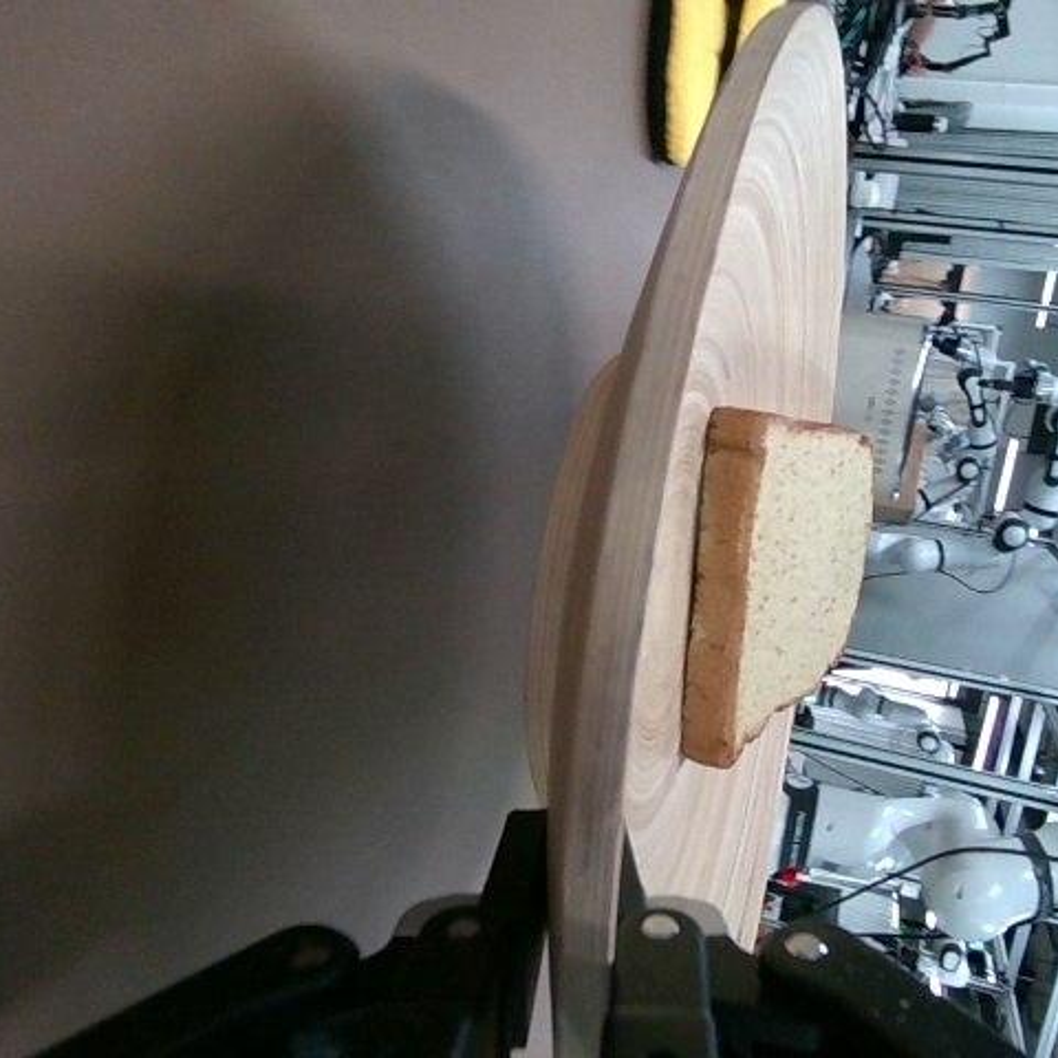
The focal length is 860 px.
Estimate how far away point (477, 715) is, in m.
0.339
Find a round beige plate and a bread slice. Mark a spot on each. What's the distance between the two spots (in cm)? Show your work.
Round beige plate: at (741, 298), depth ≈ 20.7 cm
Bread slice: at (785, 490), depth ≈ 19.9 cm
Difference across the image ≈ 4.8 cm
Depth difference = 20.7 - 19.9 = 0.8 cm
Distance = √(difference across the image² + depth difference²) = √(4.8² + 0.8²) = 4.9 cm
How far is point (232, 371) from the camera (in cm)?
17.6
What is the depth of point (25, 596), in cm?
14.0
